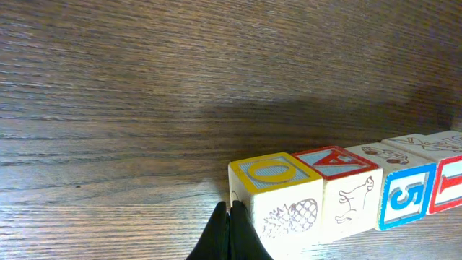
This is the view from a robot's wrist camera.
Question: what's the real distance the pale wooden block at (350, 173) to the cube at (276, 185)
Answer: It comes to 33 millimeters.

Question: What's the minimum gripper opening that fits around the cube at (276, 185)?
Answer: Close to 32 millimeters.

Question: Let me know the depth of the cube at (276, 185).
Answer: The camera is 87 millimeters from the cube at (276, 185).

